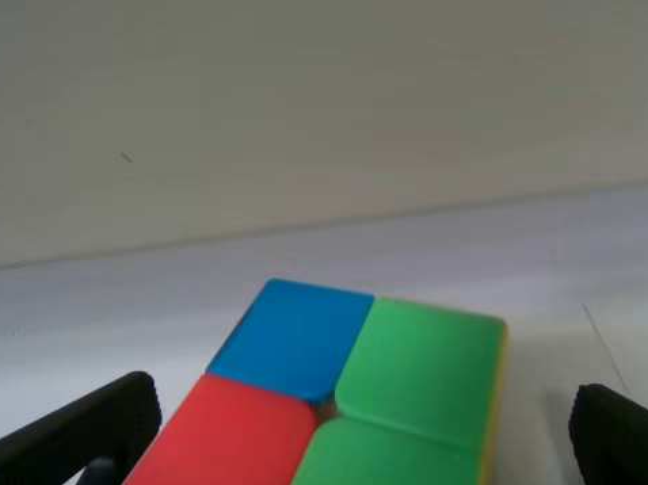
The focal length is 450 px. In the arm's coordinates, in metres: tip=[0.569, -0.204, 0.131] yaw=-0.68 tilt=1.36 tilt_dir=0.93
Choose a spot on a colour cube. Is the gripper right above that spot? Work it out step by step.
Colour cube: pixel (395, 359)
Spot straight below the gripper: (371, 384)
Offset right in the image ≈ 0.007 m
Offset up in the image ≈ -0.004 m
Image right, in the arm's axes = (cos(yaw), sin(yaw)) = (cos(-0.68), sin(-0.68)) = (0.778, -0.629)
Image up, in the arm's axes = (-sin(yaw), cos(yaw)) = (0.629, 0.778)
Move = offset right × image right + offset up × image up = 0.007 × (0.778, -0.629) + (-0.004) × (0.629, 0.778) = (0.003, -0.008) m
Target = tip + move = (0.569, -0.204) + (0.003, -0.008) = (0.572, -0.212) m
Distance to move = √(0.003² + (-0.008)²) = 0.009 m
Lined up (within 0.02 m)? 0.009 < 0.02, so yes
